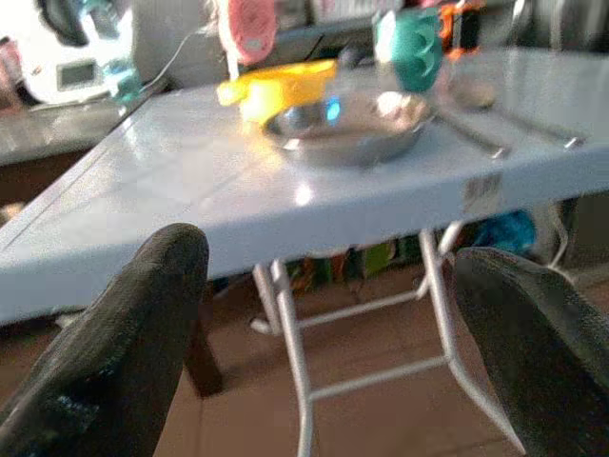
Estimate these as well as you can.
<question>How much more distant than pixel [240, 188] is pixel [295, 328]? Roughly is fine.</question>
<answer>My estimate is 48 cm.</answer>
<question>Depth estimate for pixel [508, 364], please. Roughly is fine.</question>
<answer>Pixel [508, 364] sits about 8 cm away.</answer>
<question>i need the depth for pixel [389, 431]
Roughly is fine.</question>
<answer>Depth: 85 cm.</answer>
<question>Camera distance of pixel [108, 111]? Roughly is fine.</question>
<answer>Close to 81 cm.</answer>
<question>Taking depth into account, what's the distance between pixel [94, 91] and pixel [240, 188]? Roughly is fine.</question>
<answer>~83 cm</answer>
